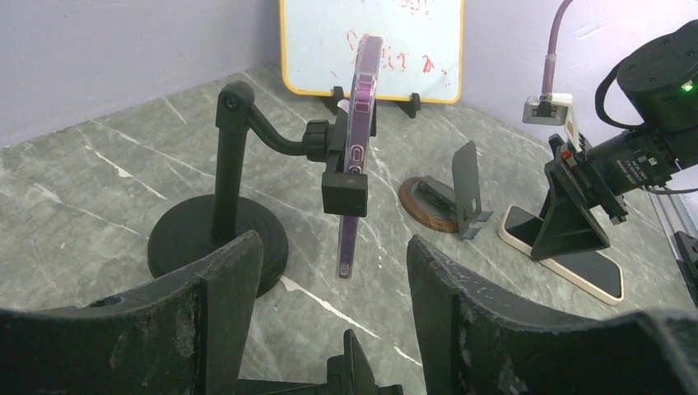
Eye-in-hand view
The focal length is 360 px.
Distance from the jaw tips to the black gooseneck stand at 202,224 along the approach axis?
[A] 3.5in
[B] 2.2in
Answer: [A] 3.5in
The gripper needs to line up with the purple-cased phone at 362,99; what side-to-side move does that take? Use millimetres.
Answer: Right: 12mm
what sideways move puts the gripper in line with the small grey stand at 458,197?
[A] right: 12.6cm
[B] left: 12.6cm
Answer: [A] right: 12.6cm
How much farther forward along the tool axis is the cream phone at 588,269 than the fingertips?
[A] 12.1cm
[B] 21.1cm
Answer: [A] 12.1cm
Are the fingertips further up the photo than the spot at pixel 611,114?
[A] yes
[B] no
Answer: [B] no
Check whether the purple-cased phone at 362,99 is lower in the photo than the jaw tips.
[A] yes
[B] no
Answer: [B] no
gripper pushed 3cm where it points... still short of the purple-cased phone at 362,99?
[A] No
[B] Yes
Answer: [B] Yes
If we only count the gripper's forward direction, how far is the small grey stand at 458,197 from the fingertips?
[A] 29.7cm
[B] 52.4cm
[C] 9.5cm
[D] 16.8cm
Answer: [D] 16.8cm
